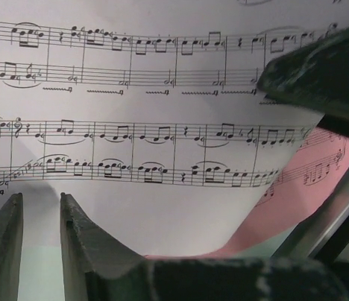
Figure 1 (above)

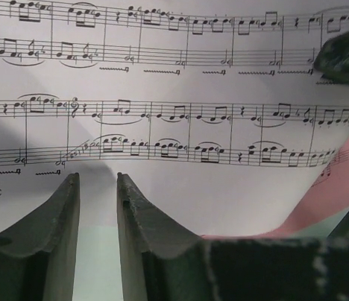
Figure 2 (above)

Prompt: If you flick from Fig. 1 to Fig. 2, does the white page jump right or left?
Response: right

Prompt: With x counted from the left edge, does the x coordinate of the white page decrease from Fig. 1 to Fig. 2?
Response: no

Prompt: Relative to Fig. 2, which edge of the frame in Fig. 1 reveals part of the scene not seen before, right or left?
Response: right

